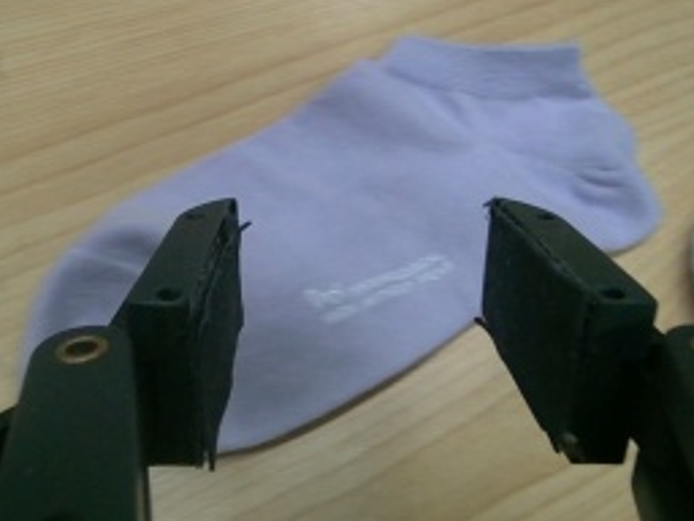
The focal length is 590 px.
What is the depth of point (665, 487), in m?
0.065
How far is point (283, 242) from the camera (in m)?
0.161
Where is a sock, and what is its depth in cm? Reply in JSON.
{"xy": [454, 123], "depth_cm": 18.3}
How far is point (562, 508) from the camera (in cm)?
13.8
